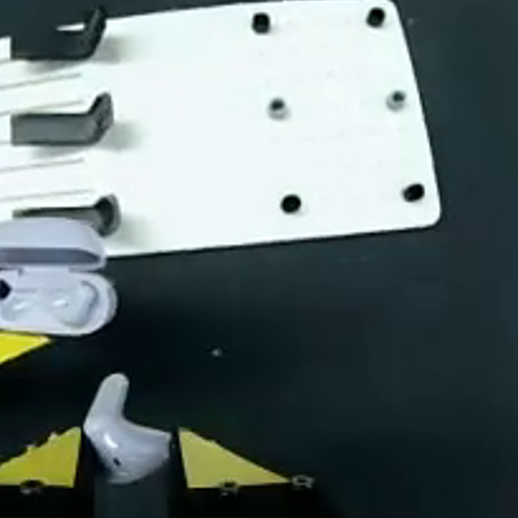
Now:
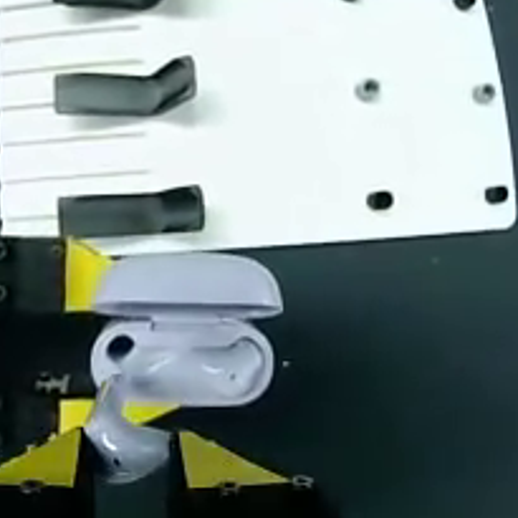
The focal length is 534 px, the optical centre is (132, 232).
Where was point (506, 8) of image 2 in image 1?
[430, 22]
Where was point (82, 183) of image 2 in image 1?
[35, 201]
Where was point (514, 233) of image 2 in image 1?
[437, 231]
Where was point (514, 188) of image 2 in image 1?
[435, 187]
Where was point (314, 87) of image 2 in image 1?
[229, 109]
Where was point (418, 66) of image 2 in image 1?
[326, 83]
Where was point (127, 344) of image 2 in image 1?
[5, 289]
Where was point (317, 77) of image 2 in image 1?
[231, 100]
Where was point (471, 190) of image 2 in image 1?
[385, 190]
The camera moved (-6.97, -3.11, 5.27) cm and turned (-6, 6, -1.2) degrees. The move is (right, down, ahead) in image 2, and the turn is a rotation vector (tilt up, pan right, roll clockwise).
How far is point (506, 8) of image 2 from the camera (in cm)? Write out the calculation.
Same point in image 1: (430, 22)
Lens distortion: too large to triangulate
Depth by eye ≈ 26.8 cm
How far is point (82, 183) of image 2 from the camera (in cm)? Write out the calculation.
Same point in image 1: (35, 201)
Lens distortion: small
Without the rotation = (35, 201) rotated by (6, -6, 1.2) degrees = (-24, 140)
Parallax in x = -24 − 82 = -106 px
Pixels from centre = -24 − 132 = -156 px
Depth = (focal length × move right − pixels from centre × move ahead) / parallax = (534 × (-6.97) − (-156) × 5.27) / (-106) = (-3721.98 − (-822.12)) / (-106) = -2899.86 / (-106) = 27.4 cm
